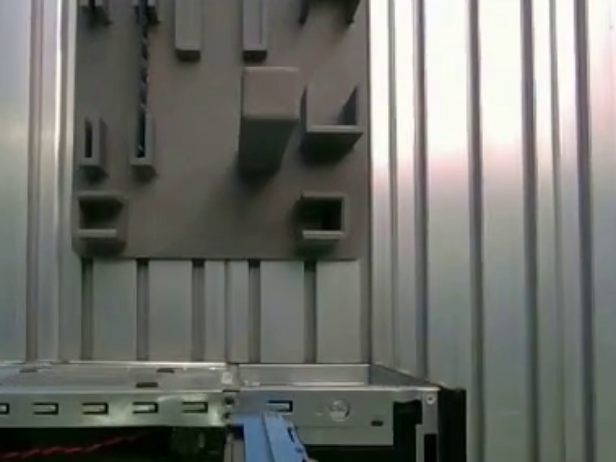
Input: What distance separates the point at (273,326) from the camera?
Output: 44.8 centimetres.
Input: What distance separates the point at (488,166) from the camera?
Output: 48.1 centimetres.
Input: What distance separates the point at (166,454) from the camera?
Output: 41.6 centimetres.
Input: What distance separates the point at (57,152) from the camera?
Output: 44.8 centimetres.
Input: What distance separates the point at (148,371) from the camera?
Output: 36.3 centimetres.
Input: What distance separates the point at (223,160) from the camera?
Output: 45.4 centimetres.
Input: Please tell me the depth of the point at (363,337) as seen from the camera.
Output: 45.5 centimetres.
